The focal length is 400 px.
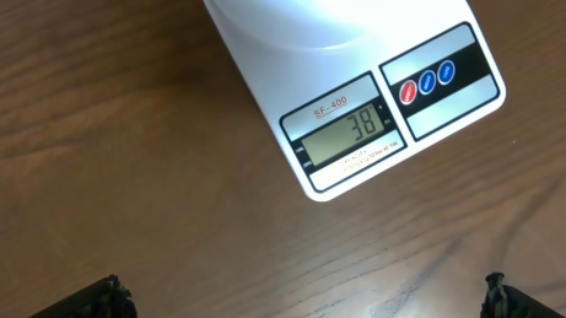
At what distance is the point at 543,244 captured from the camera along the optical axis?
0.872 ft

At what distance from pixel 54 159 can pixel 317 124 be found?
0.178 meters

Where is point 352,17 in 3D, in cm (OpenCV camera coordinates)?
(4.2, -8.5, 23.9)

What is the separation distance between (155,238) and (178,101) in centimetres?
9.4

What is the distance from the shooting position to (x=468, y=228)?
0.268 m

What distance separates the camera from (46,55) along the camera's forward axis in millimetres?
281

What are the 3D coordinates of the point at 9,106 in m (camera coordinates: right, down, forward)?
(-0.183, -0.035, 0.279)

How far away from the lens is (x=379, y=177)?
27.1 cm

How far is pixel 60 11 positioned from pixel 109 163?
10.9 cm

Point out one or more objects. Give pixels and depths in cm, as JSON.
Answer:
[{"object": "scale", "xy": [281, 44], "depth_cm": 23.7}]

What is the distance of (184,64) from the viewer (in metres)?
0.278

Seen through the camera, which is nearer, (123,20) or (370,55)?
(370,55)

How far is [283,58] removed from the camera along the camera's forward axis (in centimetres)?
25.1

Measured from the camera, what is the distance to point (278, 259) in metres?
0.270

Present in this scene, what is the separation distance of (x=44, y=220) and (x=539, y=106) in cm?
35.0

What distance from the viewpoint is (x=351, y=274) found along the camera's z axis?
268mm
